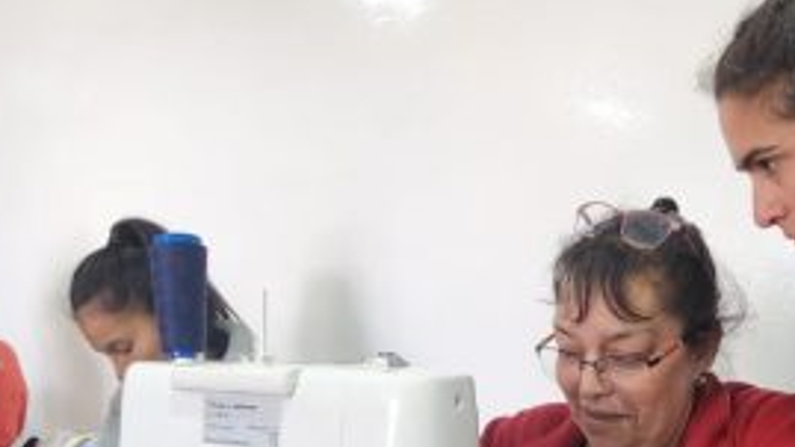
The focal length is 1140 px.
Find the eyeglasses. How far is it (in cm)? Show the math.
Position in the image: (601, 362)
Endpoints: (533, 353), (675, 353)
Span in pixels = 675 - 533 = 142 px
Physical span ≈ 14.6 cm
Depth = focal length · physical span / span in pixels = 1140 · 14.6 / 142 = 117.2 cm
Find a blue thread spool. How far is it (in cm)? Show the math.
Position in the image: (178, 294)
Endpoints: (172, 232), (184, 356)
Span in pixels = √((184 - 172)² + (356 - 232)²) = 125 px
Physical span ≈ 11.3 cm
Depth = focal length · physical span / span in pixels = 1140 · 11.3 / 125 = 103.1 cm
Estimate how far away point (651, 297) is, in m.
1.18
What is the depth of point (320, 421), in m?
0.92
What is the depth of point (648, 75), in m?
1.55
